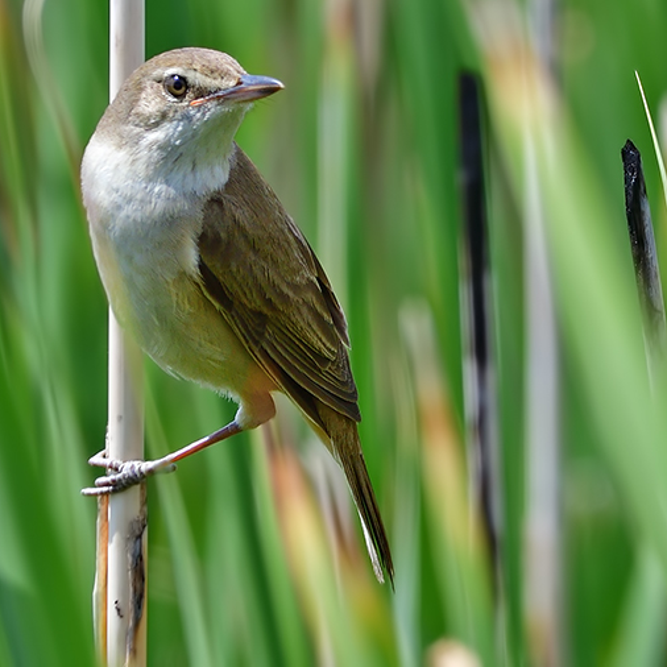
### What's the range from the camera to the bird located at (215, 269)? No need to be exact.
~58 cm

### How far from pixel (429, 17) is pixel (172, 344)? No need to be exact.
~12 cm

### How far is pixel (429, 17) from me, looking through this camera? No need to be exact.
~54 cm

